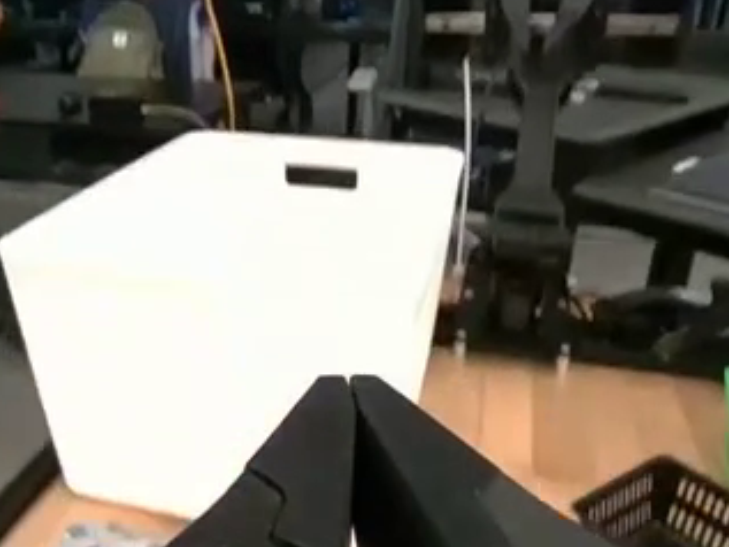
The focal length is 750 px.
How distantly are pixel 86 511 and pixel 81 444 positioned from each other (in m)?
0.054

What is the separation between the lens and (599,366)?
0.756 metres

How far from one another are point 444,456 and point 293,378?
409mm

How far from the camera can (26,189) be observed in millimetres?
3325

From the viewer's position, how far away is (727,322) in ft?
2.484

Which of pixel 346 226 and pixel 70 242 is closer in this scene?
pixel 70 242

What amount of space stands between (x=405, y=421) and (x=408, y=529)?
1.8cm

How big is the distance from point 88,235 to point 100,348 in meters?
0.118

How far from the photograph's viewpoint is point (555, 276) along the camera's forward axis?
783 millimetres

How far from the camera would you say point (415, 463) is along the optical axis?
7.8 centimetres

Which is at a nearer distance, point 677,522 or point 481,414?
point 677,522

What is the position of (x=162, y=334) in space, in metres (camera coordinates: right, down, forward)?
(-0.135, 0.040, 0.482)

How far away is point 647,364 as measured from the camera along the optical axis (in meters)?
0.755

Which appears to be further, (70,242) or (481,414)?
(481,414)

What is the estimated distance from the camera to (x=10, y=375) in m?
2.016

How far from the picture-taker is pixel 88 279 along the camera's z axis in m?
0.475

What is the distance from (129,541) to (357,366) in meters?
0.234

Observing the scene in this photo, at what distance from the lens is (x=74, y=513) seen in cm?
56.2

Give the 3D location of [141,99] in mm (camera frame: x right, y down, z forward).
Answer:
(-709, -550, 2292)

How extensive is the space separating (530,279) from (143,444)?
16.83 inches

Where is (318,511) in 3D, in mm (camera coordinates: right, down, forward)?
(-4, 21, 67)
